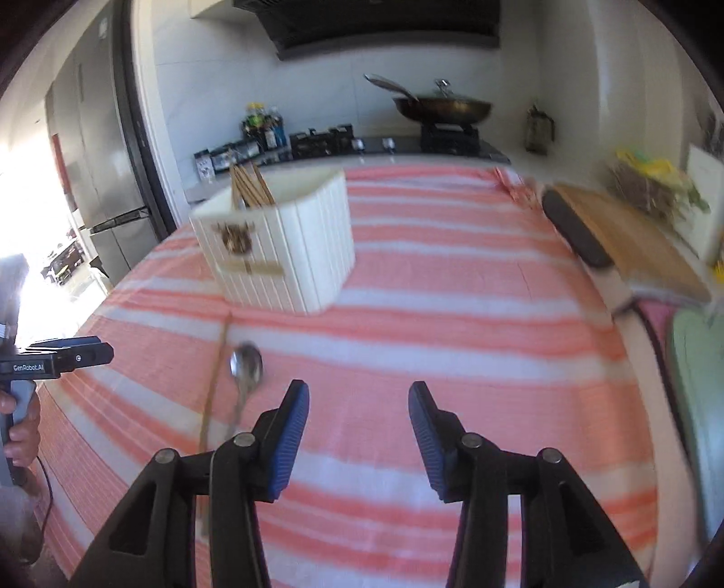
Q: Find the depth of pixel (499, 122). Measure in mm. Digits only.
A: 823
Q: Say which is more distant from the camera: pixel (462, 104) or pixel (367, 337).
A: pixel (462, 104)
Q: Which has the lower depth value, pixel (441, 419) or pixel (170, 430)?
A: pixel (441, 419)
